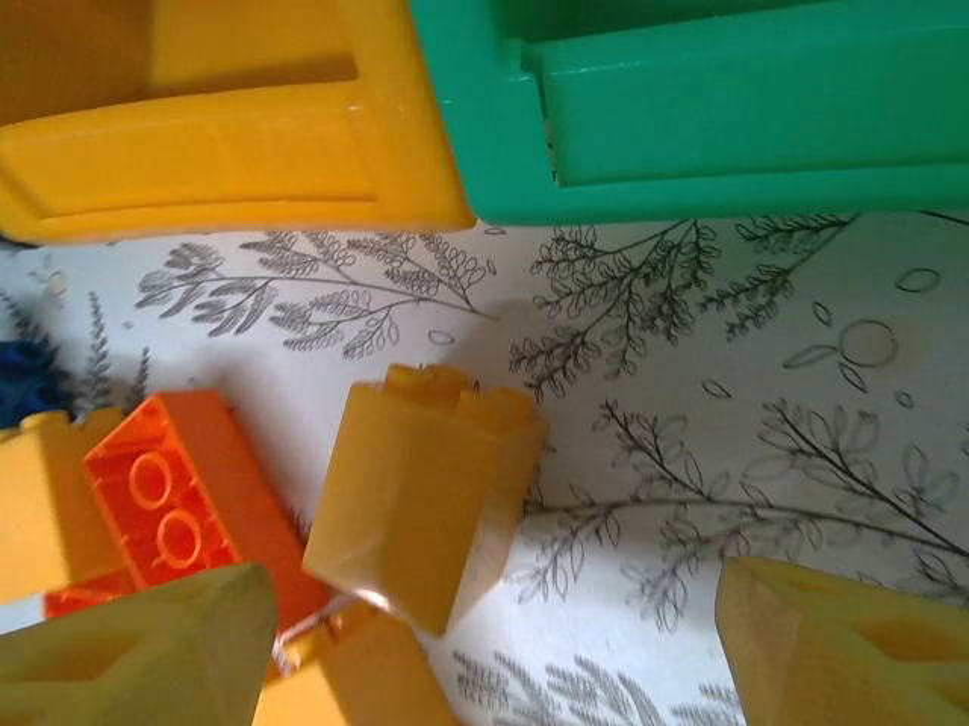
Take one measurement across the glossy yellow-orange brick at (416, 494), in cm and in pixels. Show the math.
Physical span ≈ 4.1 cm
Opposite edges: (328, 465), (515, 527)
Span in the image = √((515 − 328)² + (527 − 465)²) = 197 px
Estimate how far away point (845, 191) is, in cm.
8.2
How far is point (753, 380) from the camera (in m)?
0.115
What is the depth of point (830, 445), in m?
0.111
